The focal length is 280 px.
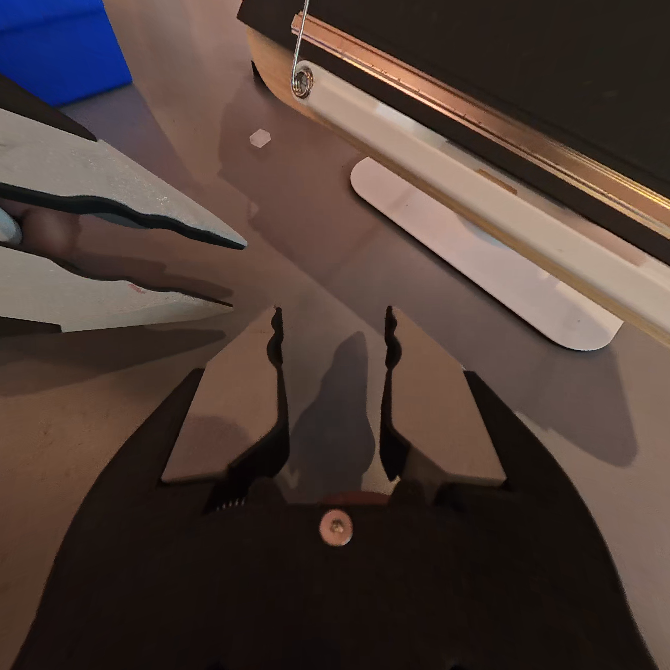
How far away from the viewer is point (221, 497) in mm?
62

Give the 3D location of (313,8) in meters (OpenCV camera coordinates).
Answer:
(-0.010, -0.151, 0.130)

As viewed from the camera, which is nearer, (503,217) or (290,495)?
(503,217)

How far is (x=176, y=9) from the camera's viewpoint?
0.344 metres

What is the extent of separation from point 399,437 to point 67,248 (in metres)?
0.181

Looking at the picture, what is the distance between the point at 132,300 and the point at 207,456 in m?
0.085

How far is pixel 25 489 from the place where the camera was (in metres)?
0.137

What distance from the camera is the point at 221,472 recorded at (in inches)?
2.44

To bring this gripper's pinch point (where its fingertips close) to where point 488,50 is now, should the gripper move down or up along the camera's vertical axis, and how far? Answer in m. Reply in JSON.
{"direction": "up", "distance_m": 0.090}

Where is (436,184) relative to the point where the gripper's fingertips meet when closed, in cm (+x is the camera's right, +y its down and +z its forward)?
(4.1, -4.6, -4.0)

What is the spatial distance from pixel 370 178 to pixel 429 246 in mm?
81

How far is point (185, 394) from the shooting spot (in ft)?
0.268

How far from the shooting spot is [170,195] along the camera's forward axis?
119mm

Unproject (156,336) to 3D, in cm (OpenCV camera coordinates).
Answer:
(-10.9, 0.1, 17.3)

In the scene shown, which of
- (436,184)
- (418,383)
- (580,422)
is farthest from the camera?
(580,422)

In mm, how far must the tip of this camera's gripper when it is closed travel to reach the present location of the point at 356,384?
48

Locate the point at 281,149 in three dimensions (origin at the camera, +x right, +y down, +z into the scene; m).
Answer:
(-0.047, -0.165, 0.250)

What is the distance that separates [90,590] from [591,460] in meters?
0.215

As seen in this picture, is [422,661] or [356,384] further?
[356,384]

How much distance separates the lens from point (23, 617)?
0.388 ft

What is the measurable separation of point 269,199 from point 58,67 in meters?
0.215

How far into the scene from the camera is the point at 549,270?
0.380 ft

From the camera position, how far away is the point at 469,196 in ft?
0.352

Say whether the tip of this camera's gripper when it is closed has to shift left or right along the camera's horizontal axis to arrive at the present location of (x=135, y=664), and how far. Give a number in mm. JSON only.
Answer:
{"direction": "left", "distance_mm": 25}

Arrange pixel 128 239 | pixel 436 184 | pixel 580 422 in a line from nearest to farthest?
pixel 436 184
pixel 580 422
pixel 128 239

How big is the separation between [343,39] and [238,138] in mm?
162

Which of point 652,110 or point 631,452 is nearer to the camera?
point 652,110
